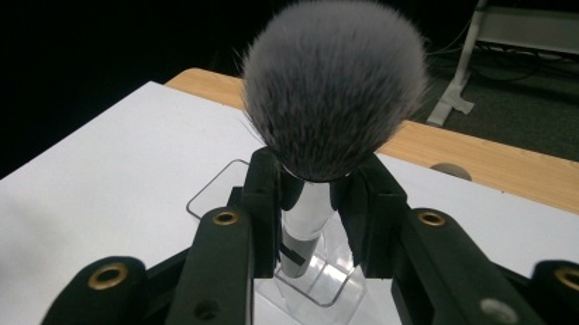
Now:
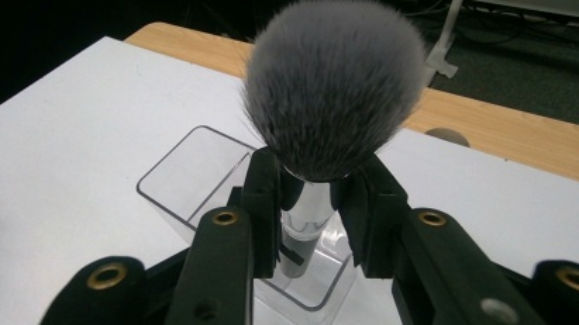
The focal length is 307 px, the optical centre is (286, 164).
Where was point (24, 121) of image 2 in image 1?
[82, 153]
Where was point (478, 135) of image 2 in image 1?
[479, 170]
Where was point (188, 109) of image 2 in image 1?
[220, 144]
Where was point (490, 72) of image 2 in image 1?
[507, 108]
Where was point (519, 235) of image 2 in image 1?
[514, 260]
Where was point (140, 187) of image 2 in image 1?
[189, 207]
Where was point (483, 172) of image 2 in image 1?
[482, 202]
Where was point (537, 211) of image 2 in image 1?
[531, 239]
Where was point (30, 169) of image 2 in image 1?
[86, 193]
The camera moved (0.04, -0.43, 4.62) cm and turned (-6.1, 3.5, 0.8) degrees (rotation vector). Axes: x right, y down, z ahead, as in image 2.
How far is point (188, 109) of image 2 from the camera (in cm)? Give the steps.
Same point in image 1: (220, 144)
Lens distortion: small
Corrected for the turn = (220, 144) rotated by (6.1, -3.5, -0.8) degrees = (199, 111)
Shift in x = 199 − 188 = 11 px
Pixels from centre = 199 − 286 = -87 px
Depth = (focal length × move right − pixels from centre × move ahead) ÷ shift = (307 × 0.04 − (-87) × 4.62) ÷ 11 = (12.28 − (-401.94)) ÷ 11 = 414.22 ÷ 11 = 37.7 cm
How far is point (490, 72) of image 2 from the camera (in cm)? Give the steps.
Same point in image 1: (507, 108)
Lens distortion: small
Corrected for the turn = (507, 108) rotated by (6.1, -3.5, -0.8) degrees = (484, 74)
Shift in x = 484 − 490 = -6 px, too small to triangulate
Estimated depth ≈ 138.8 cm
